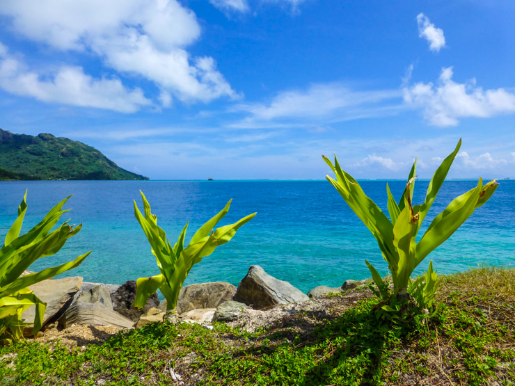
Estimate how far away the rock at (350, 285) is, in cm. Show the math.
Endpoints: (341, 287), (360, 282)
Actual size: about 42.1 cm
Size in the image = sqrt((360 - 341)^2 + (287 - 282)^2) = 20 px
Focal length: about 280 px
Distance from the camera = focal length * actual size / size in the image = 280 * 42.1 / 20 = 589.4 cm
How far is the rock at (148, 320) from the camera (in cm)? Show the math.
Endpoints: (136, 323), (164, 315)
Actual size: about 35.1 cm
Size in the image = sqrt((164 - 136)^2 + (323 - 315)^2) = 29 px
Distance from the camera = focal length * actual size / size in the image = 280 * 35.1 / 29 = 338.9 cm
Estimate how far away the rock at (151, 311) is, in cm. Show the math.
Endpoints: (142, 314), (162, 311)
Actual size: about 34.4 cm
Size in the image = sqrt((162 - 142)^2 + (314 - 311)^2) = 20 px
Distance from the camera = focal length * actual size / size in the image = 280 * 34.4 / 20 = 481.6 cm
